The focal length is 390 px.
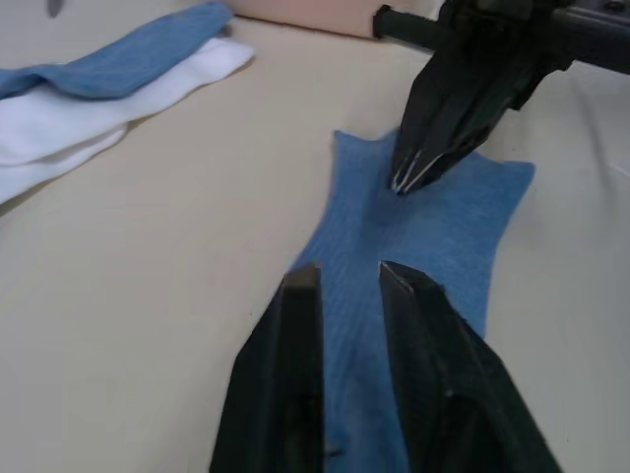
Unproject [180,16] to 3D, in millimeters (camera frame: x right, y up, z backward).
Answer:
(-113, 188, -334)

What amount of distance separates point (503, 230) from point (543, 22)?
0.087 m

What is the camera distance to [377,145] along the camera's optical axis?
0.218 m

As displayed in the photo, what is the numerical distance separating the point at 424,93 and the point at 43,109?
207 mm

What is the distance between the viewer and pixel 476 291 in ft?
0.510

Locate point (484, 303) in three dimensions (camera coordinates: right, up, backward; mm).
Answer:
(68, -26, -153)

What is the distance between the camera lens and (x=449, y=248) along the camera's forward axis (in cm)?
16.8

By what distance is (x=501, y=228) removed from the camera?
0.180 m

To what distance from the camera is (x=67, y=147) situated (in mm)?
221

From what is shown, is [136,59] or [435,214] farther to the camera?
[136,59]

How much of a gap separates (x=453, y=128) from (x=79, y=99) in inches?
8.71

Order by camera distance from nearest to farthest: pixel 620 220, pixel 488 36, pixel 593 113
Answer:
1. pixel 488 36
2. pixel 620 220
3. pixel 593 113

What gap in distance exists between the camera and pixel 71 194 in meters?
0.202

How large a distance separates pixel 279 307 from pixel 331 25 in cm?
32.6

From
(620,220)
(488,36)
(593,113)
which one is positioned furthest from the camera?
(593,113)

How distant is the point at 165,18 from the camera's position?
33.5 cm

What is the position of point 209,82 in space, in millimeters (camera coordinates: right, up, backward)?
(-75, 111, -283)

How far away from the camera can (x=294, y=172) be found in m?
0.212

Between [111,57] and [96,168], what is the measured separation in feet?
0.415

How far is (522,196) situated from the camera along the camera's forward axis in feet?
0.644

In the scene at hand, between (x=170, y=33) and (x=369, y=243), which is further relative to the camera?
(x=170, y=33)

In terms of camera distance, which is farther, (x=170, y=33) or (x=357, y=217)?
(x=170, y=33)

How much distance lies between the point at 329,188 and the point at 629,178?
0.166 m
